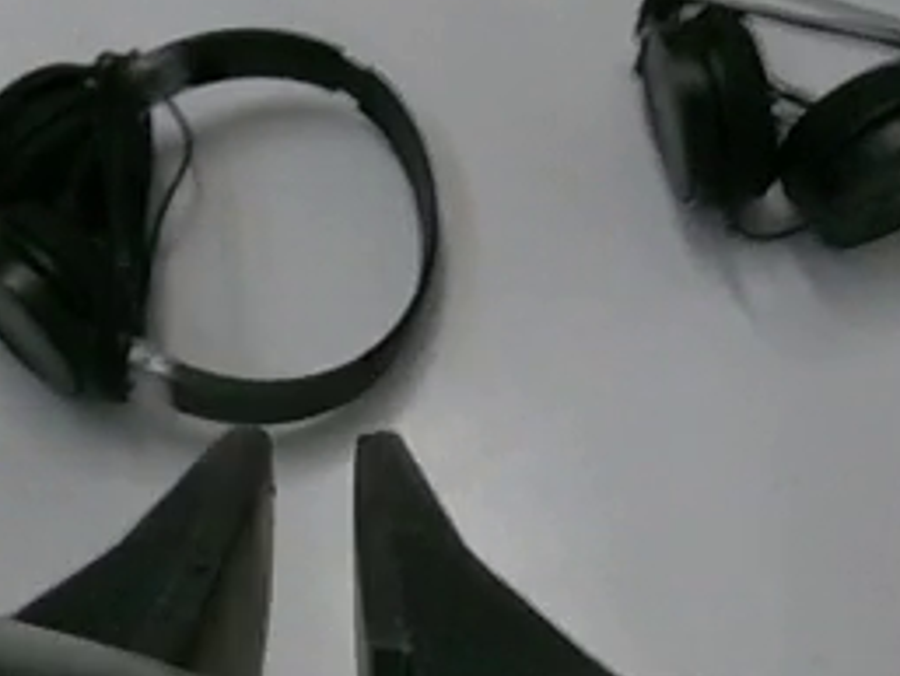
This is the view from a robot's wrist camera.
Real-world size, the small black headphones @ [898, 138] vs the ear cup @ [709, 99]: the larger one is the small black headphones.
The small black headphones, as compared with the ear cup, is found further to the right in the image.
